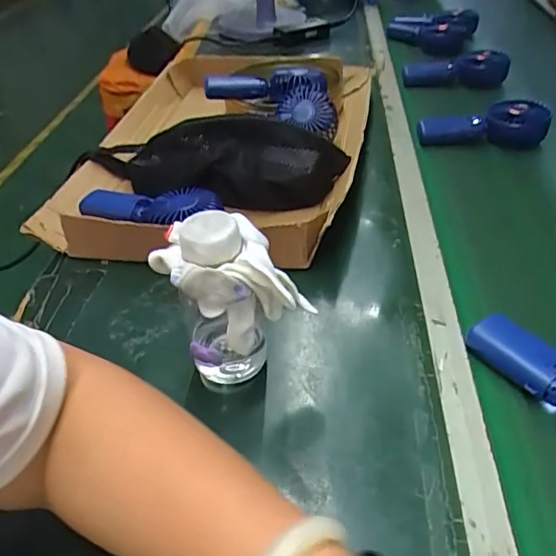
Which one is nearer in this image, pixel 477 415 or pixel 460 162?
pixel 477 415

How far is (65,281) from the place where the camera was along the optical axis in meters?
0.561

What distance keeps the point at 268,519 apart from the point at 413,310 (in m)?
0.275

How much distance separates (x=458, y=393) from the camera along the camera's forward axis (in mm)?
438

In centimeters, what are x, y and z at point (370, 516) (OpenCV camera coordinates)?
(6.4, 16.4, 36.3)

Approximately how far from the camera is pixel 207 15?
1157mm

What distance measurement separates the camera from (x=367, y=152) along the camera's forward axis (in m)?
0.723

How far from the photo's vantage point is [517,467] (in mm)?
432

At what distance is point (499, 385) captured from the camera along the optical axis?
0.456m

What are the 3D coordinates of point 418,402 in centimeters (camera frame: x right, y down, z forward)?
(11.1, 9.9, 42.0)

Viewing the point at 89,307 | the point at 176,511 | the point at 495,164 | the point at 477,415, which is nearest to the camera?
the point at 176,511

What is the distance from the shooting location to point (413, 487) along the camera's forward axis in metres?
0.370

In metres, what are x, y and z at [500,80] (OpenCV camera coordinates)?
(0.401, -0.356, 0.952)

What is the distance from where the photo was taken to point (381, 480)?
0.380 m

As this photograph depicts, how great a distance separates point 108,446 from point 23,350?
0.070 m

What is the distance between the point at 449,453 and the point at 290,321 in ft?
0.596

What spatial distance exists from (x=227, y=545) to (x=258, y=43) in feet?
3.275

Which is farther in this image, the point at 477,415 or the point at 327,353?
the point at 327,353

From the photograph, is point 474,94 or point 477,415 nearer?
point 477,415

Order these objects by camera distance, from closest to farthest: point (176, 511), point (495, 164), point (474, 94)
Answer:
point (176, 511) < point (495, 164) < point (474, 94)

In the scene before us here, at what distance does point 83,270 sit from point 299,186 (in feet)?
0.845

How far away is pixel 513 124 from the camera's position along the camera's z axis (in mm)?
756

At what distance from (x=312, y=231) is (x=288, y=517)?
0.313 meters
